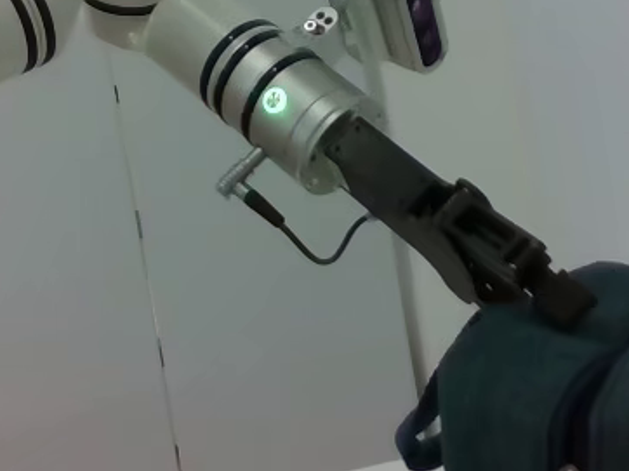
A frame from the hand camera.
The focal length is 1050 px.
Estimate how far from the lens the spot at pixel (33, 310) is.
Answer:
143 cm.
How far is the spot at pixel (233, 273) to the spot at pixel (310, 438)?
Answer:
26 cm.
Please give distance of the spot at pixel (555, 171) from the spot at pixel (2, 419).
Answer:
85 cm.
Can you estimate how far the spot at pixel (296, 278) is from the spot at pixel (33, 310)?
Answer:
36 cm.
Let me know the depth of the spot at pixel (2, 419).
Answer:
146 cm.
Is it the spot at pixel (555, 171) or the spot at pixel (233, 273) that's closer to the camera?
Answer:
The spot at pixel (555, 171).
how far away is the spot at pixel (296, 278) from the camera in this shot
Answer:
144 cm.
